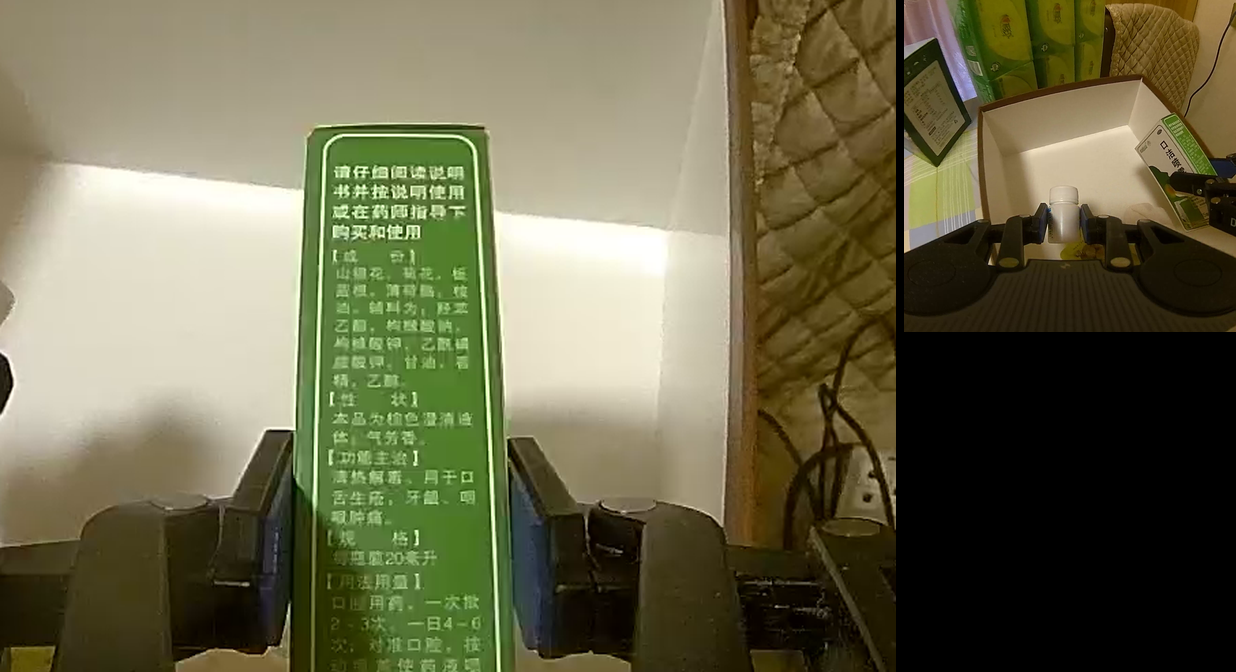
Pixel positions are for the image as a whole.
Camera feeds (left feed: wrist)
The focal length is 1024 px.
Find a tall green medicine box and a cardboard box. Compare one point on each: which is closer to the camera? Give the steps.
Tall green medicine box: pixel (404, 406), depth ~ 13.2 cm
Cardboard box: pixel (268, 37), depth ~ 27.4 cm
Comparison: 13.2 < 27.4
Closer to the camera: tall green medicine box
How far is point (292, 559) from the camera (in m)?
0.120
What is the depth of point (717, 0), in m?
0.225
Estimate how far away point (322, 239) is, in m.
0.146
